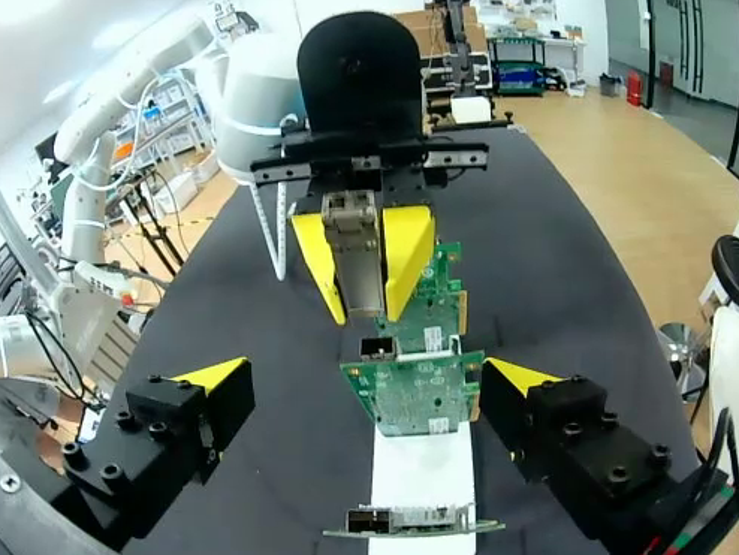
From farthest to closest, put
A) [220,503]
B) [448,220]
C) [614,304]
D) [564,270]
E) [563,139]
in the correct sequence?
[563,139]
[448,220]
[564,270]
[614,304]
[220,503]

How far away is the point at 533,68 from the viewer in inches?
107.17

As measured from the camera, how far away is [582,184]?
5.312 feet

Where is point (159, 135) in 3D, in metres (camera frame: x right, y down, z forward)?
(-2.246, -1.447, 2.547)

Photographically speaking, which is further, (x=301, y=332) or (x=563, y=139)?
(x=563, y=139)

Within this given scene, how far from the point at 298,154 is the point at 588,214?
1.367 ft

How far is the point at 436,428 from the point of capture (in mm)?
204

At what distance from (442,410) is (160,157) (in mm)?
5451

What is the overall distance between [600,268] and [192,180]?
3482 mm

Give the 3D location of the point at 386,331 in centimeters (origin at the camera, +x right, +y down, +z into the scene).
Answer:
(1.3, 4.2, 24.4)

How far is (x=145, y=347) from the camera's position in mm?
380

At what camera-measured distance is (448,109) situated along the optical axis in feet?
7.575

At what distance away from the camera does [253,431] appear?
269mm

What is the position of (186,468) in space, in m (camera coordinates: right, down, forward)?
(-0.047, 0.051, 0.061)

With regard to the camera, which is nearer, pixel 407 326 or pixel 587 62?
pixel 407 326

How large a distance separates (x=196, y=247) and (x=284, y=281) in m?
0.259

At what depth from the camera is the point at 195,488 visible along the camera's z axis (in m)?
0.224

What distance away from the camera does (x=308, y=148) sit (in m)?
0.166

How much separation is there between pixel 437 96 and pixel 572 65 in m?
2.128

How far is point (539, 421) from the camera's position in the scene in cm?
7.0

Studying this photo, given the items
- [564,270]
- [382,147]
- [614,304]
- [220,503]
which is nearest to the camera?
[382,147]

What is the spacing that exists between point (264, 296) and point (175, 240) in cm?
238.6

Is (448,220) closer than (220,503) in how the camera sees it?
No
